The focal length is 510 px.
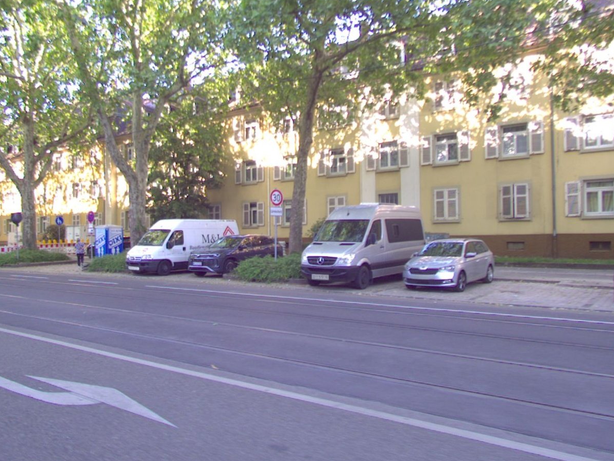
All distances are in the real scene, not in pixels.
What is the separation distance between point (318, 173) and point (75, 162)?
27.7 meters

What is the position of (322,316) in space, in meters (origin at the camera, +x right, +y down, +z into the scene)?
(0.29, 1.62, 10.08)

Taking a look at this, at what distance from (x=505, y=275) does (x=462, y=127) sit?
9884 millimetres

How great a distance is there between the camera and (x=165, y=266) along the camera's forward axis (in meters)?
21.0

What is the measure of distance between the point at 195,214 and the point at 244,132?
6727 mm

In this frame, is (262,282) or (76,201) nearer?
(262,282)

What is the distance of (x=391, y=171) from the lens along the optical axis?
97.6 feet

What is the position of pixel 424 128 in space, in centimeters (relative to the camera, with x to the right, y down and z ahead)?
(633, -542, 2866)

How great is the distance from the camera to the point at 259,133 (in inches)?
1380

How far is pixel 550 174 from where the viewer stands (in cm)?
2518

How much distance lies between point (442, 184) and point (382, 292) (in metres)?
13.8

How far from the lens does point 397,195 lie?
29337 millimetres

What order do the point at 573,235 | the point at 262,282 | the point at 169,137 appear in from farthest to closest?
the point at 169,137
the point at 573,235
the point at 262,282

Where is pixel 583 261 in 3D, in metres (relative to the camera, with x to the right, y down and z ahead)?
(11.36, 1.24, 22.31)

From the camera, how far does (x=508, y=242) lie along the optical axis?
2615 centimetres

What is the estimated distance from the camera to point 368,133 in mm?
30378

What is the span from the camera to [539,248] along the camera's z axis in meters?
25.4

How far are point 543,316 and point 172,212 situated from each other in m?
26.7

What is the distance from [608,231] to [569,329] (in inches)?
700

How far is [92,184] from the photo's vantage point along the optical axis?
149 ft

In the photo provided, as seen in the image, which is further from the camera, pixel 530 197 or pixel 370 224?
pixel 530 197

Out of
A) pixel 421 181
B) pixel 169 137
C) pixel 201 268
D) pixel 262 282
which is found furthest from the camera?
pixel 169 137

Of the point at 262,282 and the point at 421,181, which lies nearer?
the point at 262,282
